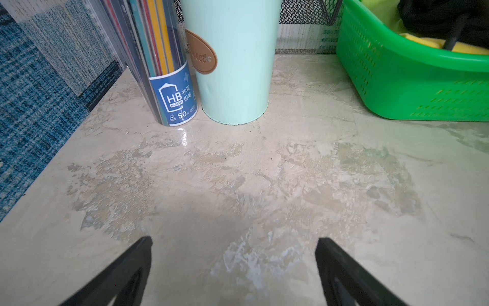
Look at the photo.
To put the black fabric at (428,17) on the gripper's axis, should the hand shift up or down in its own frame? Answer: up
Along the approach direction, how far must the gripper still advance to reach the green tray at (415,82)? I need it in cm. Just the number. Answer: 13.3
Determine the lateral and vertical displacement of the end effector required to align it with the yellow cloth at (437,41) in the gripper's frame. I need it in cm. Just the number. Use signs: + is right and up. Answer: (19.0, 10.0)
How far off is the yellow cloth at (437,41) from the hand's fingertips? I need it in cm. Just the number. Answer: 25.0
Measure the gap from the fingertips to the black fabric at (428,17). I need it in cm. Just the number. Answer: 27.8
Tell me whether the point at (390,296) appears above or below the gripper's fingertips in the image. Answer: below
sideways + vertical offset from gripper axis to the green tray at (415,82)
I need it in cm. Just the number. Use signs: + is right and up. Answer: (19.0, 6.5)
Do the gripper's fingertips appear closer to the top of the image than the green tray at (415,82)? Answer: no
